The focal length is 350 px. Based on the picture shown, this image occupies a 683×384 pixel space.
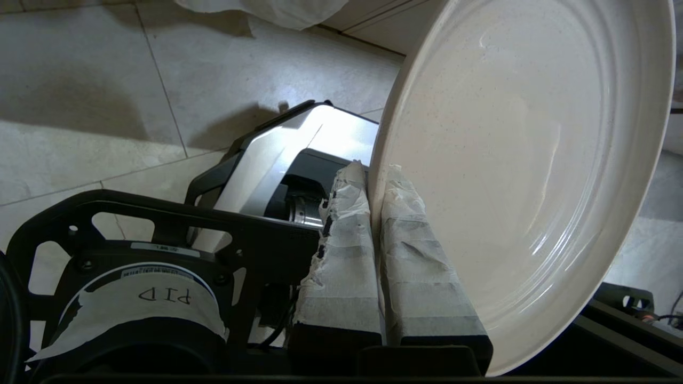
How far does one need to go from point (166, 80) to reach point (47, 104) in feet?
0.72

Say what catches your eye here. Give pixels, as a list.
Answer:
- plate (522, 176)

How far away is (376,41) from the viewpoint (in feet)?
2.70

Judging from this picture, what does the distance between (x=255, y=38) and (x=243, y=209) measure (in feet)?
1.36

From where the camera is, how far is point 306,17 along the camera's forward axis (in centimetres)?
60.6

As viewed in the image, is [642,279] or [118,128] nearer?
[118,128]

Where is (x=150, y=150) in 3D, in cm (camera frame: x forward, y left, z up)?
(75.8, 42.3, 10.3)

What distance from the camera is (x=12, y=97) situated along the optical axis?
64.4 centimetres

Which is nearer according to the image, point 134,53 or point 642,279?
point 134,53

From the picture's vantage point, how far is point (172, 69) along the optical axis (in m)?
0.74

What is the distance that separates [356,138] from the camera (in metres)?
0.70

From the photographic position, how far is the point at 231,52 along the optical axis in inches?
30.67

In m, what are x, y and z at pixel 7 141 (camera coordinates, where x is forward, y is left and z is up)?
(0.655, 0.640, 0.106)

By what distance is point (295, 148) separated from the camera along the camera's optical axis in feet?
2.11

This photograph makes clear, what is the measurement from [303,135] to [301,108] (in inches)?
2.17

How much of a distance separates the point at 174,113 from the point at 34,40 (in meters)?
0.26

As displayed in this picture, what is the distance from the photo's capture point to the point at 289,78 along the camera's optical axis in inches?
33.22
